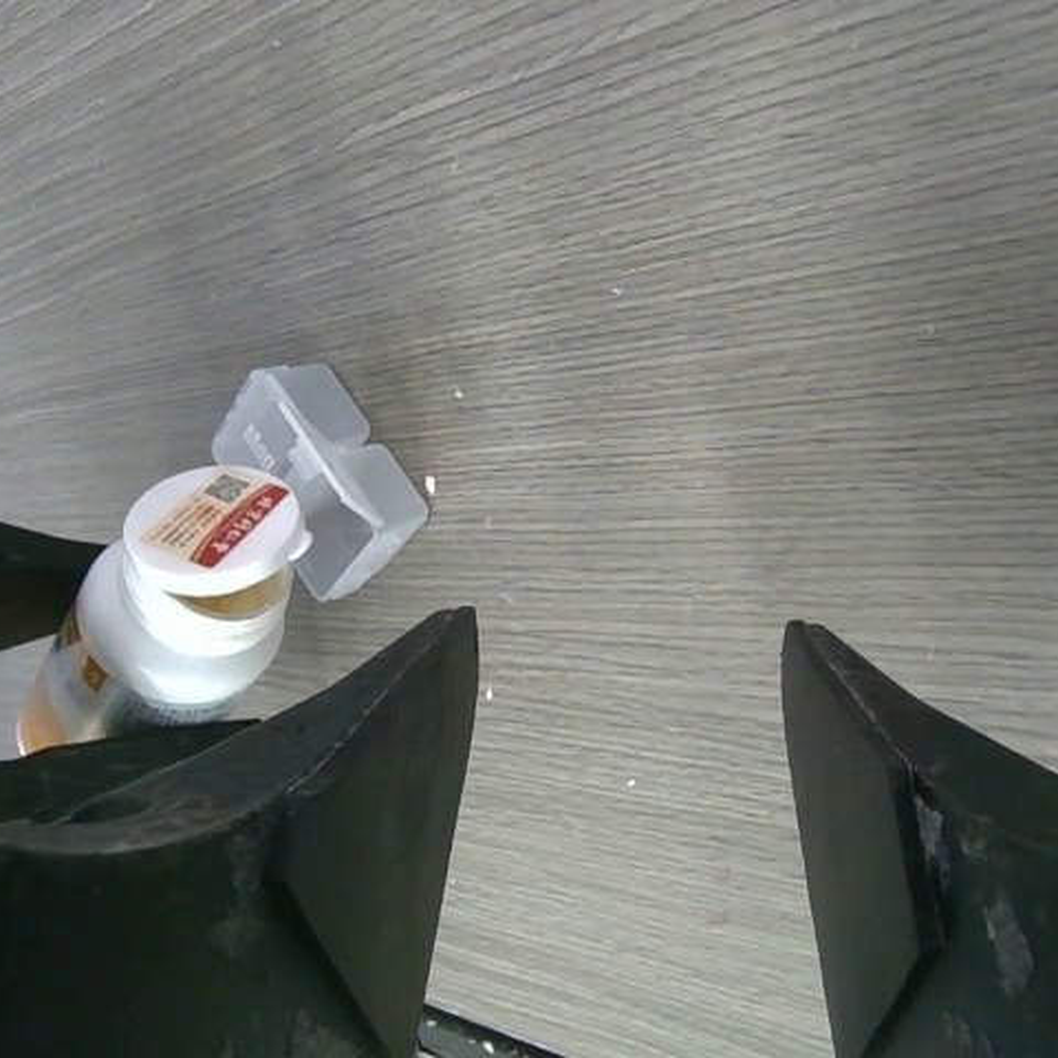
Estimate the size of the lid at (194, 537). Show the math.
Actual size ≈ 3.8 cm
Edge pixels: (132, 562), (294, 499)
Apparent size = √((294 − 132)² + (562 − 499)²) = 174 px
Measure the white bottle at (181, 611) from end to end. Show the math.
Actual size ≈ 7.5 cm
Edge pixels: (124, 728), (253, 469)
Apparent size = √((253 − 124)² + (728 − 469)²) = 289 px
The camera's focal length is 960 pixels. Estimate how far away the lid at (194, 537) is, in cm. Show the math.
Depth = focal length × actual size / apparent size = 960 × 3.8 / 174 = 21.0 cm
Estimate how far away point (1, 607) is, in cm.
24.8
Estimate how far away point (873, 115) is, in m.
0.173
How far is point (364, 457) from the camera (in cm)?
25.6
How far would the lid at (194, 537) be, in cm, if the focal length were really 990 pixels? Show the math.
Depth = focal length × actual size / apparent size = 990 × 3.8 / 174 = 21.6 cm
